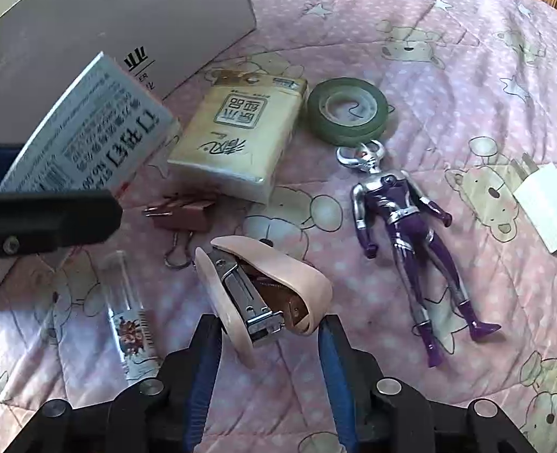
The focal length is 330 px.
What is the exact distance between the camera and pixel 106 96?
92mm

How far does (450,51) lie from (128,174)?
0.245 m

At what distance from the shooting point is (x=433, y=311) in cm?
13.6

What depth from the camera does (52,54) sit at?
122 mm

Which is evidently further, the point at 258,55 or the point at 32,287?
the point at 258,55

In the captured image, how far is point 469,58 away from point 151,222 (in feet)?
0.844

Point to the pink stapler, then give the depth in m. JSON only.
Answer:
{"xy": [263, 293], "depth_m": 0.118}

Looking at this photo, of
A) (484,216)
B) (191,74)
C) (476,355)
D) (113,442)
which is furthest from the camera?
(191,74)

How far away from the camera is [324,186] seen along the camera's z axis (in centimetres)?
16.9

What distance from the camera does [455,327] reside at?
0.132 meters

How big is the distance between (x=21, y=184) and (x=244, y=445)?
136 millimetres

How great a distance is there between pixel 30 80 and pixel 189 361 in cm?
15.2

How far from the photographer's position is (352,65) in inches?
8.15

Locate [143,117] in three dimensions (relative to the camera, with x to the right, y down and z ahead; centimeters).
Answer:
(-4.3, -3.5, 9.7)

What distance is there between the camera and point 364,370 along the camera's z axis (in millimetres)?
83

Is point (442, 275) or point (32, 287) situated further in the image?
point (32, 287)

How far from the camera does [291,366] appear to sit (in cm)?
13.4

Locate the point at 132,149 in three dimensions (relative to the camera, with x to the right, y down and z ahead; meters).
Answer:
(-0.047, -0.025, 0.098)
